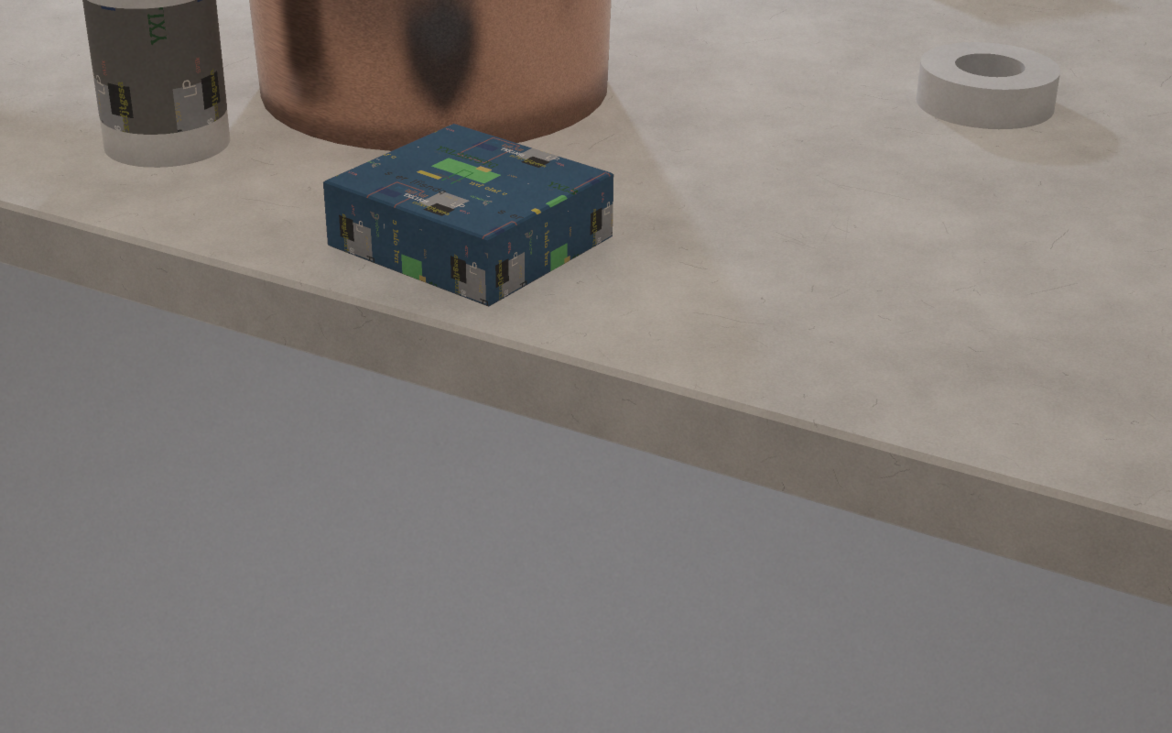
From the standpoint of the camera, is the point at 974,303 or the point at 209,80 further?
the point at 209,80

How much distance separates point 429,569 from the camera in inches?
71.59

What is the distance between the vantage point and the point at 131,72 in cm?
69.7

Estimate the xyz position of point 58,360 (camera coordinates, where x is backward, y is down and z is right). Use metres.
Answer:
(-2.202, -0.008, -0.689)

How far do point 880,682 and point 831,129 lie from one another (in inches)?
39.83

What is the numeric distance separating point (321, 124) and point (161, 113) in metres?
0.071

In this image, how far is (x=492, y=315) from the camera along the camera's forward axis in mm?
606

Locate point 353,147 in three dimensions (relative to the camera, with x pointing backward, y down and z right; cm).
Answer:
(-73.9, -9.6, -10.2)

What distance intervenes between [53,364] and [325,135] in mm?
1564

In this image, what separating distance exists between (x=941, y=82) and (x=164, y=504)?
1350 mm

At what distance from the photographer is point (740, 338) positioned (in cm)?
59.3

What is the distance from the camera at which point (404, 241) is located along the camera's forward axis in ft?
2.048

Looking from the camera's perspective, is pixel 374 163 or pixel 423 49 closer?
pixel 374 163

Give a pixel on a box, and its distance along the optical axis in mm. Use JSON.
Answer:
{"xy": [469, 212], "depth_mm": 616}

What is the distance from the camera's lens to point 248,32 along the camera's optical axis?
0.870m

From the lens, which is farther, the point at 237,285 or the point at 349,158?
the point at 349,158

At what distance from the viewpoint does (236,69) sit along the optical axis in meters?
0.823

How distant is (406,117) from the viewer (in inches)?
28.62
